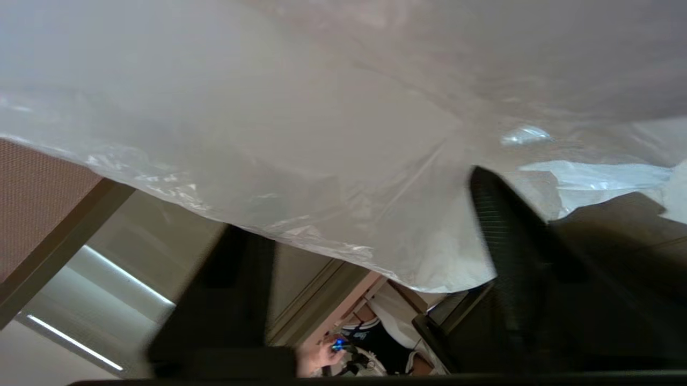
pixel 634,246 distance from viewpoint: 322 mm.
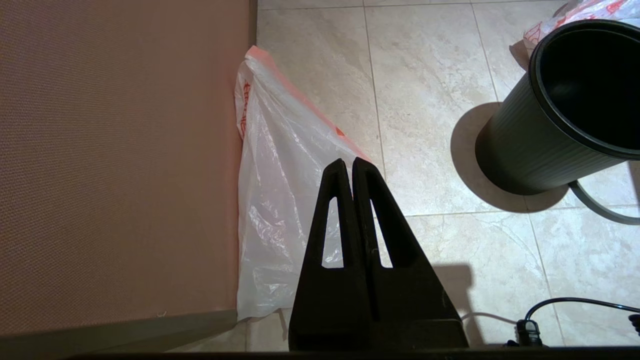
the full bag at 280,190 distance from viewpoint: 520 mm.
